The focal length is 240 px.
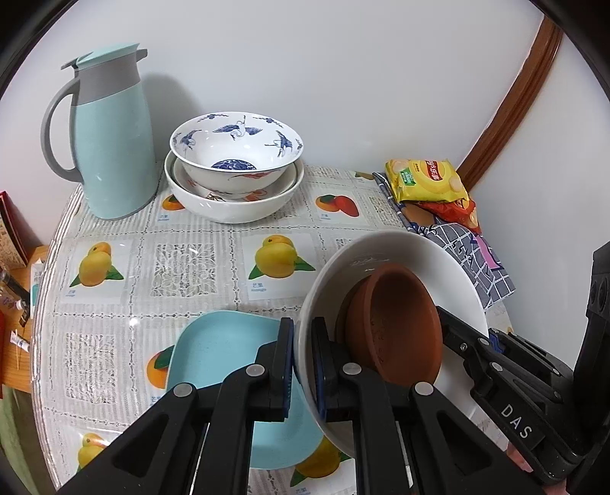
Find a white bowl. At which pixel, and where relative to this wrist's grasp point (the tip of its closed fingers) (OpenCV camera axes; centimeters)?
[400, 248], offset (5.8, -4.5, -0.3)

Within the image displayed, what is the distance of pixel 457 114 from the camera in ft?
1.310

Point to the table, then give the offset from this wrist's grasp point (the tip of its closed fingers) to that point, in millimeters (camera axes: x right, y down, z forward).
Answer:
(198, 267), offset (-121, -33, 130)

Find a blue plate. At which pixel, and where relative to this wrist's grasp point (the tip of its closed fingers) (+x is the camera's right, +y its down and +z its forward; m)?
(225, 343), offset (-0.074, 0.042, 0.082)

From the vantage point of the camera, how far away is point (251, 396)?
0.068 m

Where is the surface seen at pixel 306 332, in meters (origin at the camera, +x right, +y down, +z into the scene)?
(0.002, 0.026, 0.088)

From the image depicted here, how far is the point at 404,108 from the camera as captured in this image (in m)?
0.383

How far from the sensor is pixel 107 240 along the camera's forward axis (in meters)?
0.235

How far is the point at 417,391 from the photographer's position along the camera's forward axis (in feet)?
0.210

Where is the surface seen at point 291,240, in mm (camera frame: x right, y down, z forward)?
(-13, -34, 318)

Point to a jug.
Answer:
(107, 145)

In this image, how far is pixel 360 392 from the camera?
0.067 meters

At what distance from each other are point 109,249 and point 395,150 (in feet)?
1.945

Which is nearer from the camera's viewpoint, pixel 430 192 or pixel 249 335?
pixel 249 335

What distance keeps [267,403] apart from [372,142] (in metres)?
0.523

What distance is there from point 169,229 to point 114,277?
3.90 inches

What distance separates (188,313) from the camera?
0.747 ft

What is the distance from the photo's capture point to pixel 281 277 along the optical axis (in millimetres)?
283

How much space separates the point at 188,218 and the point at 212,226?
0.124ft

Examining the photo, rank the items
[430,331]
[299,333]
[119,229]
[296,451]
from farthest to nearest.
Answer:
[119,229] > [296,451] > [430,331] > [299,333]

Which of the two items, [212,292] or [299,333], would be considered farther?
[212,292]
